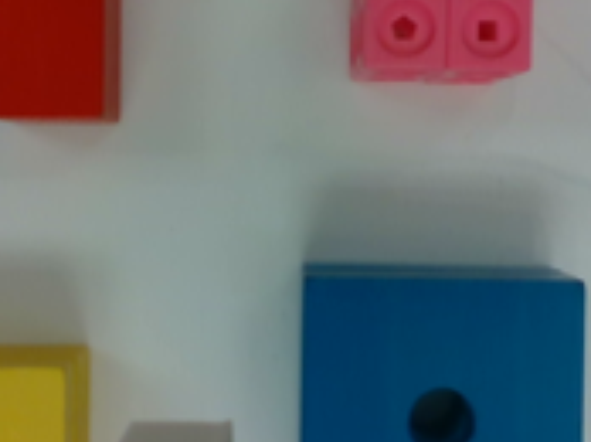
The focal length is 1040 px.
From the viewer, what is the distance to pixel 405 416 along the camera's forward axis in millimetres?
257

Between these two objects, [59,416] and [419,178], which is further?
[419,178]

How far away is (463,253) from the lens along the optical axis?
11.20 inches

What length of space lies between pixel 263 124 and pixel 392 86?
0.04m

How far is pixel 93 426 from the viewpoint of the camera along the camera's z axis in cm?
28.6

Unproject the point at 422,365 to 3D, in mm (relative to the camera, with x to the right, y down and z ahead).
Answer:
(31, 35, 256)

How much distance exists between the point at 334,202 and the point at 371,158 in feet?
0.05

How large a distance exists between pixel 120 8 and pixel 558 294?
13.5cm

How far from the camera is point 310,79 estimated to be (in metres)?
0.28

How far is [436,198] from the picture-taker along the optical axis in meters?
0.28

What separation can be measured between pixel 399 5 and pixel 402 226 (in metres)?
0.07

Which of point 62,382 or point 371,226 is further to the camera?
point 371,226

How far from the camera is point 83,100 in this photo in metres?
0.25

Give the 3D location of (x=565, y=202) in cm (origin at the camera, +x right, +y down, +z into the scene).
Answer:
(7.3, -0.5, 28.4)

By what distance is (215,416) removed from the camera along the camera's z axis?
11.27 inches

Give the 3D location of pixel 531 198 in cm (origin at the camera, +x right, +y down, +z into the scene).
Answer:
(6.4, -0.6, 28.4)

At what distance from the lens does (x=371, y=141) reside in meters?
0.28

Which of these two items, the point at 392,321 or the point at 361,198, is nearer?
the point at 392,321

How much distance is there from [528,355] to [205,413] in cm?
8.9

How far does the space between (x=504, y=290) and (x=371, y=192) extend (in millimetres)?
48

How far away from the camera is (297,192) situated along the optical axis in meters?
0.28
